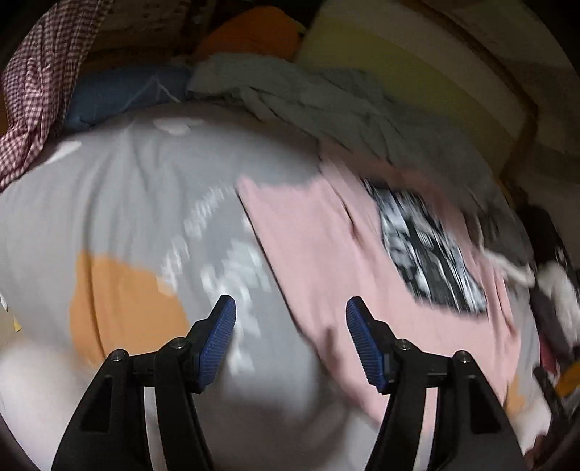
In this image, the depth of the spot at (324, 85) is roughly 61.2 centimeters.
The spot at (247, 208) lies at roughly 23.8 centimeters from the camera.
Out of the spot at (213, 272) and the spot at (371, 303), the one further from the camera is the spot at (371, 303).
